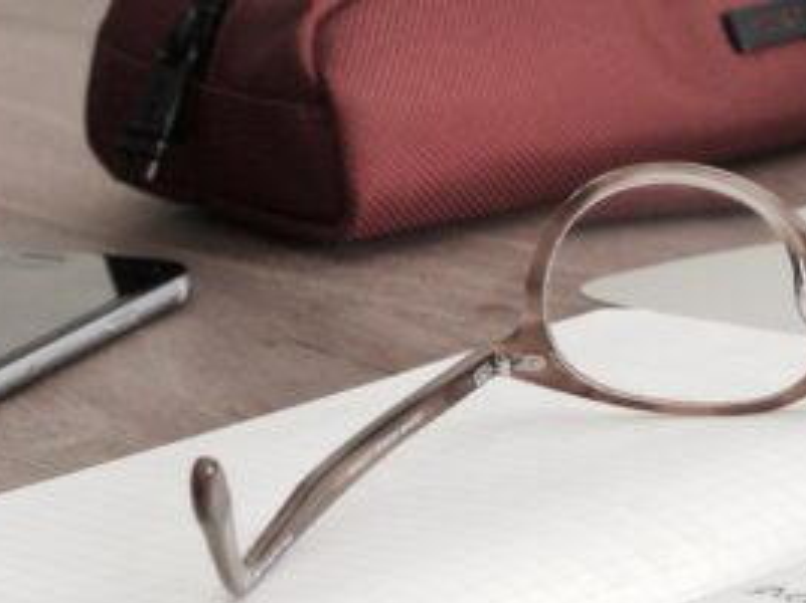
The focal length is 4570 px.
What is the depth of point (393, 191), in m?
0.999
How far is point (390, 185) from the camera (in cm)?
99.8
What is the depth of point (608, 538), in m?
0.754
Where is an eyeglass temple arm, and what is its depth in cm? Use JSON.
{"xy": [327, 474], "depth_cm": 76.3}
